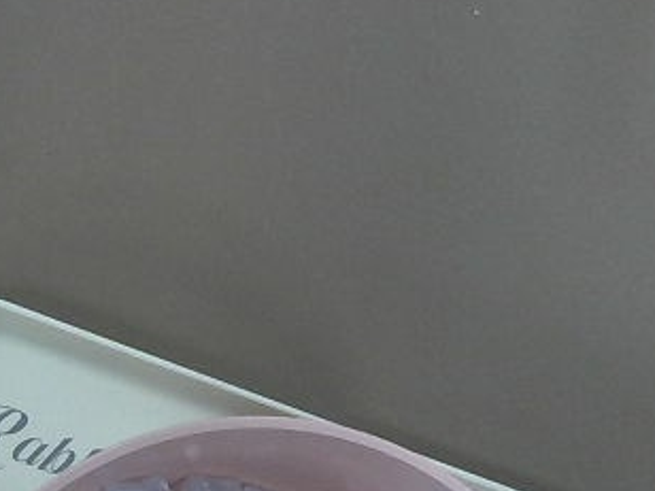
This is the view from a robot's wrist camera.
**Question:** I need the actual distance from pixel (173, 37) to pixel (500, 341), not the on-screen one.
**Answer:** 174 millimetres

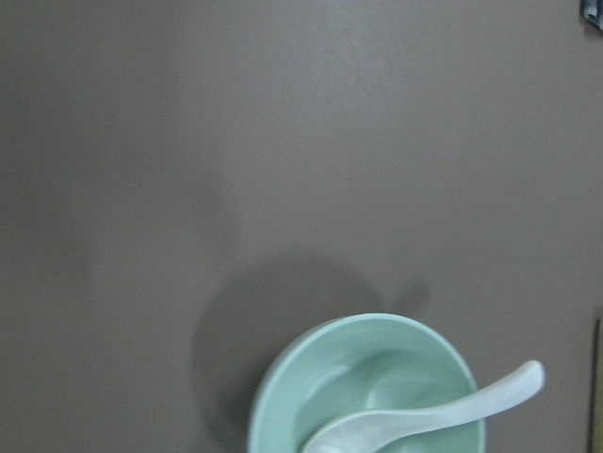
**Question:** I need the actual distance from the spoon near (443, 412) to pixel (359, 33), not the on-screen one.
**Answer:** 241 millimetres

